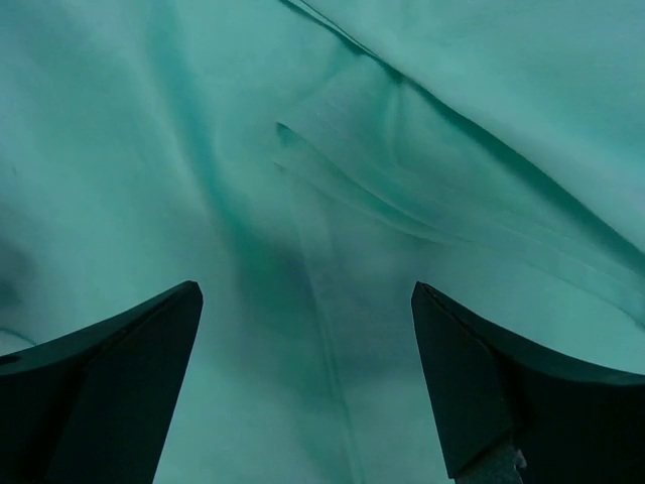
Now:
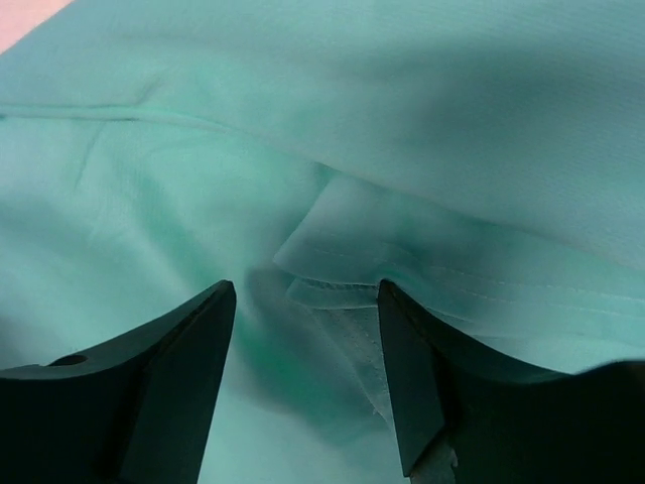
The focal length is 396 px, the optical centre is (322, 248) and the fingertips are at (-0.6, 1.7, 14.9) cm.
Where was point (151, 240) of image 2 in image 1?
[149, 65]
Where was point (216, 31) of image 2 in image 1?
out of view
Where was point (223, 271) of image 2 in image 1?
[218, 123]
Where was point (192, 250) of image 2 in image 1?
[191, 91]
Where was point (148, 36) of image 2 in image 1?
out of view
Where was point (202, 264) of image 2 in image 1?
[198, 108]
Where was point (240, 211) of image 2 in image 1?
[248, 67]
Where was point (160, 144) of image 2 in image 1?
out of view
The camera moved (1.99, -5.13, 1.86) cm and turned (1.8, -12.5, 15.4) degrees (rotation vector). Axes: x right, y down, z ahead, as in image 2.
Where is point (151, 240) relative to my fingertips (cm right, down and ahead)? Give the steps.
In image 1: (149, 65)
Lens distortion: small
Corrected for the turn = (149, 65) rotated by (-1.8, 12.5, -15.4) degrees = (209, 130)
Shift in y = 130 - 240 = -110 px
Pixels from centre = 130 - 248 = -118 px
Depth = (focal length × move down - pixels from centre × move ahead) / shift = (396 × (-5.13) - (-118) × 1.86) / (-110) = (-2031.48 - (-219.48)) / (-110) = -1812 / (-110) = 16.5 cm
Right of the camera = (x - centre x) × depth / focal length = (151 - 322) × 16.5 / 396 = -7.1 cm
Down from the camera = (y - centre y) × depth / focal length = (240 - 248) × 16.5 / 396 = -0.3 cm
Offset = (right, down, depth) - fingertips = (-7.1, -0.3, 16.5) - (-0.6, 1.7, 14.9) = (-6.5, -2.0, 1.6) cm
Between the fingers? no
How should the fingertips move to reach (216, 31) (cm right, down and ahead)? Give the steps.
In image 1: out of view, so can't triangulate
Estimated depth ≈ 13.3 cm
Right of the camera = (x - centre x) × depth / focal length = (216 - 322) × 13.3 / 396 = -3.6 cm
Down from the camera = (y - centre y) × depth / focal length = (31 - 248) × 13.3 / 396 = -7.3 cm
Offset = (right, down, depth) - fingertips = (-3.6, -7.3, 13.3) - (-0.6, 1.7, 14.9) = (-3.0, -9.0, -1.6) cm
Between the fingers? no
